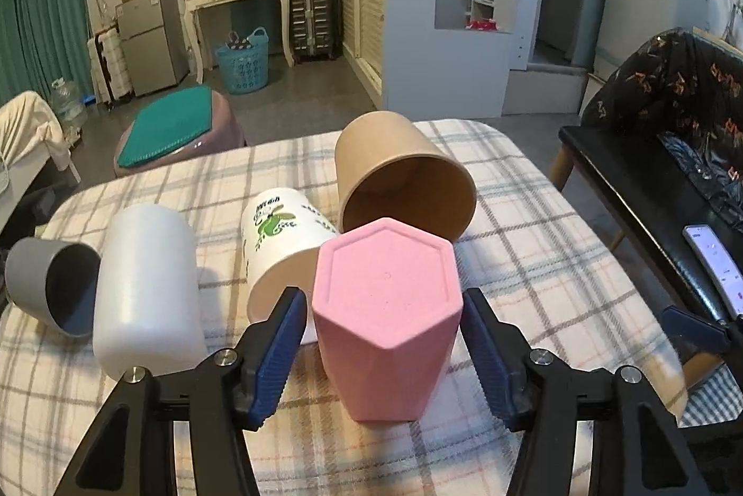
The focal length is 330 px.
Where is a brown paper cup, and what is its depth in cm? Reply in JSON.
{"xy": [433, 205], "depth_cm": 23.7}
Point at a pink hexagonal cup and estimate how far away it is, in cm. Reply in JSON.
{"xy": [386, 297], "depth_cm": 9.7}
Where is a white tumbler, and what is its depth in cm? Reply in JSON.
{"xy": [148, 323], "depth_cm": 11.8}
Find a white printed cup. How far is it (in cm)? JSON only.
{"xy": [283, 229], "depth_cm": 16.2}
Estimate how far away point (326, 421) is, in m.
0.144
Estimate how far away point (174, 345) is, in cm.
12.4
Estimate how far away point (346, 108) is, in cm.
159.4
